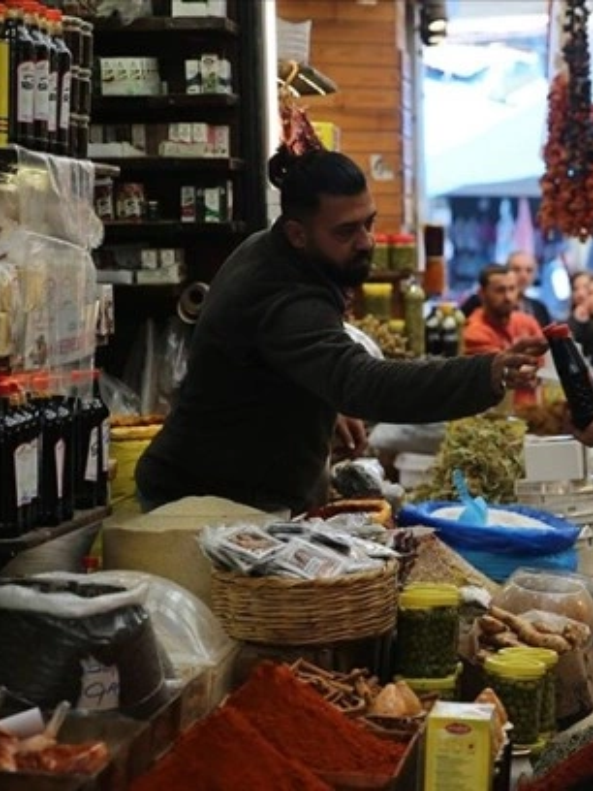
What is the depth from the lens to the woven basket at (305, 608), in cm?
371.3
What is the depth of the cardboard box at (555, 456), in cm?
569.1
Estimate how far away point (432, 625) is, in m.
3.941
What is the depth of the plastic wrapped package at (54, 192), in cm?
403.9
